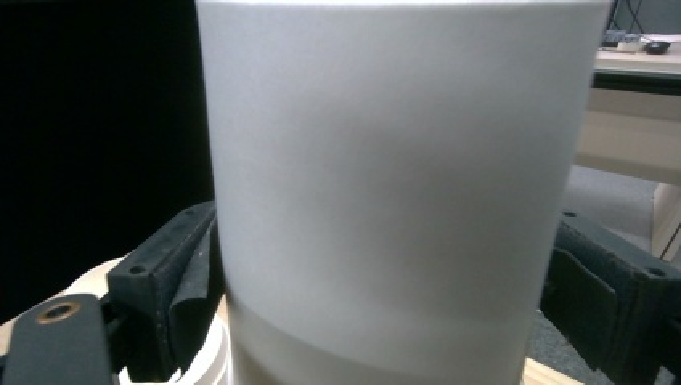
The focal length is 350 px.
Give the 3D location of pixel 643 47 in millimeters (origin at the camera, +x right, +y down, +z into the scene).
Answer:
(1086, -520, 1243)

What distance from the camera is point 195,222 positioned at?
3.25 inches

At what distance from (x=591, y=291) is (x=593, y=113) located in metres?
1.469

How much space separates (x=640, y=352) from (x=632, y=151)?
1.534 metres

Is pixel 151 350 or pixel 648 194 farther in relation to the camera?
pixel 648 194

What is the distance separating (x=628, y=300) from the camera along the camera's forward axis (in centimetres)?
6.4

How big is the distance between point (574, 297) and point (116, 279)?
0.091 meters

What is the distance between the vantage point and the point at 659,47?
1.196 meters

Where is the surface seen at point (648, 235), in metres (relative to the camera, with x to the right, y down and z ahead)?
(1.232, 0.171, 1.385)

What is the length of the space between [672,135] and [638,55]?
292 mm

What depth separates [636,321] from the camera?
0.064 meters

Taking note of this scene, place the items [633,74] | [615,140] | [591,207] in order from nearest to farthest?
[633,74], [615,140], [591,207]

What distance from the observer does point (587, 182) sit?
5.661ft

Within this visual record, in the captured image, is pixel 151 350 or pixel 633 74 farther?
pixel 633 74

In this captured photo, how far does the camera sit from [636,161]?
1241 mm

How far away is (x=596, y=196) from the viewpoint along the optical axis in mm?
1618

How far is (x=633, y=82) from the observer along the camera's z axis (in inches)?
31.57

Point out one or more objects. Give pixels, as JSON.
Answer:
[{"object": "top cup", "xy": [392, 175]}]
